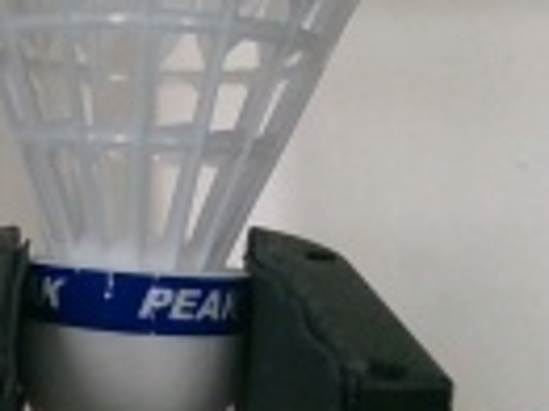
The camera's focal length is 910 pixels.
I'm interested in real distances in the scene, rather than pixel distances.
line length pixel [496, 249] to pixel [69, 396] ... 20.4 cm
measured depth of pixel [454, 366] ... 25.9 cm
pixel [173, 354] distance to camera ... 8.2 cm
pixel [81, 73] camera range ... 7.1 cm
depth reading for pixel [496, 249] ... 27.3 cm
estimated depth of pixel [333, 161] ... 27.5 cm
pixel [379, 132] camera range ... 28.1 cm
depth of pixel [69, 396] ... 8.5 cm
